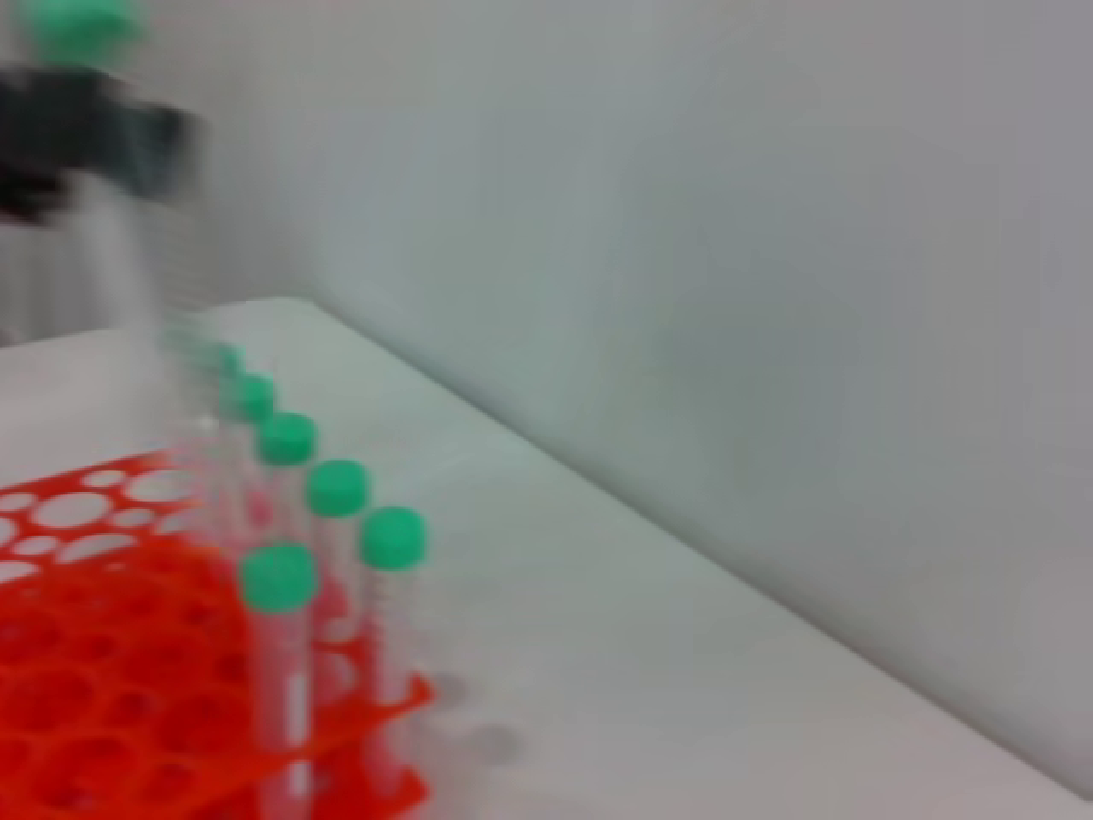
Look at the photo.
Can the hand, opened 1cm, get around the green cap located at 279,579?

No.

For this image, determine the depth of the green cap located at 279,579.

0.30m.

